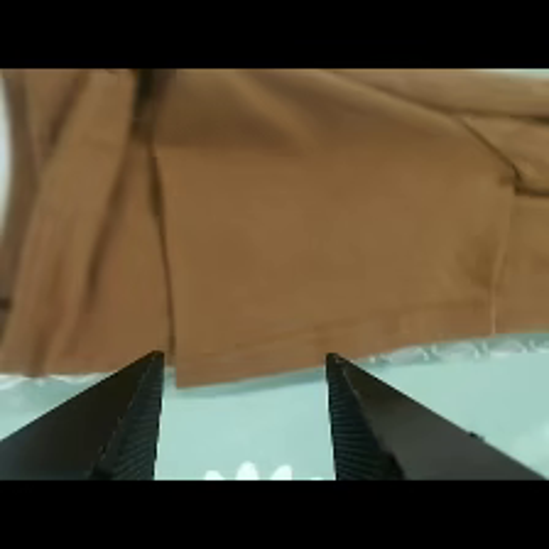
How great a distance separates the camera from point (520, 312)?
35.3cm

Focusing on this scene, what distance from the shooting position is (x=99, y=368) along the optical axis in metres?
0.282

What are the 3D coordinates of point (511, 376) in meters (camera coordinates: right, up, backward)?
(0.155, -0.056, -0.358)

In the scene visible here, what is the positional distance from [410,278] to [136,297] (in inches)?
5.98

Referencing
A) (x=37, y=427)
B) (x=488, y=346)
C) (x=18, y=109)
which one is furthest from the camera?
(x=488, y=346)

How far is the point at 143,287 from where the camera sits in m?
0.286

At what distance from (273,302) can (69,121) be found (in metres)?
0.132

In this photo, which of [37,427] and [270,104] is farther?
[270,104]

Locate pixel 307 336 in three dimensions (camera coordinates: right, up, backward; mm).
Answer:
(28, -28, -315)

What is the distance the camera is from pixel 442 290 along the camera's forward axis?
33.7cm

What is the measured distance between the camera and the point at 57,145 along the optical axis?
0.876 ft

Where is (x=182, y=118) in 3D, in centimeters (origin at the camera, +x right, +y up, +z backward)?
(-3.5, 8.0, -28.5)

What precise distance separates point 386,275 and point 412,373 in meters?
0.060

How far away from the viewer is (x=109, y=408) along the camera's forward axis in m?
0.098

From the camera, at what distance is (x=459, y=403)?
34.8 cm

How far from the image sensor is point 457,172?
0.334 meters

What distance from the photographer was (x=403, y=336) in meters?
0.333

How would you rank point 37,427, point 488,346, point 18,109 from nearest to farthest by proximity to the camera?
1. point 37,427
2. point 18,109
3. point 488,346

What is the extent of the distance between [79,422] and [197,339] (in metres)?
0.203

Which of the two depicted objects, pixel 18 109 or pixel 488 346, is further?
pixel 488 346

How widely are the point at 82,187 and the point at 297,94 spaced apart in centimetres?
11.8

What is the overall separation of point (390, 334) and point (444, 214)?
2.94 inches

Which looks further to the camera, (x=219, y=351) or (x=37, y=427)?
(x=219, y=351)
